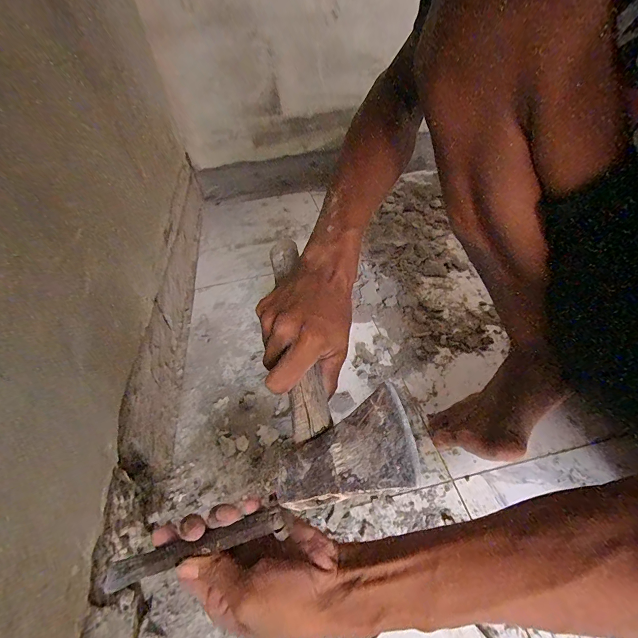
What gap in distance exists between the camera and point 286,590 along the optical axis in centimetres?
22.9

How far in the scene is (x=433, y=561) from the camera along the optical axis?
0.231 m

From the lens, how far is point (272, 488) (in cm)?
39.4

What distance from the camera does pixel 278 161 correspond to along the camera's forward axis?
0.970m

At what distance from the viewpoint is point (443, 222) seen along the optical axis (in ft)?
2.636

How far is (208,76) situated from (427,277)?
0.635 metres

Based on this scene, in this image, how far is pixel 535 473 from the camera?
0.382m

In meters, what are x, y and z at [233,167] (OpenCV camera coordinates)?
(-0.248, -0.441, 0.972)

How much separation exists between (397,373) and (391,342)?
2.30 inches

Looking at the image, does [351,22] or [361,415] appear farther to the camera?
[351,22]

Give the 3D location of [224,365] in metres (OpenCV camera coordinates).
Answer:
(-0.155, 0.076, 0.547)

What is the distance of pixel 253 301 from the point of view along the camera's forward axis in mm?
670

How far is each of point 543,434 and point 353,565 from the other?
312 millimetres

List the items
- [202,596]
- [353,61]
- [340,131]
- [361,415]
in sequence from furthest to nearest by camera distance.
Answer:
[340,131], [353,61], [202,596], [361,415]

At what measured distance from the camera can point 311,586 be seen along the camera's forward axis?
0.231m

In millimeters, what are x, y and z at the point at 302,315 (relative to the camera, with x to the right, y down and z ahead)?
(-13, -3, 273)

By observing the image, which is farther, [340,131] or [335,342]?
[340,131]

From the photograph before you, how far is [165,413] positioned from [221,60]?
2.578 ft

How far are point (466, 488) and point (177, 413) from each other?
0.392 m

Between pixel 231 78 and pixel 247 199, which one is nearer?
pixel 231 78

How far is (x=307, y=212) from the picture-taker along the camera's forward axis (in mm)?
927

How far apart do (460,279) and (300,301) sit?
47.6cm

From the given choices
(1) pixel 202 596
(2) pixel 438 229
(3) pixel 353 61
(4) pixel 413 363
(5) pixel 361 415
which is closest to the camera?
(5) pixel 361 415
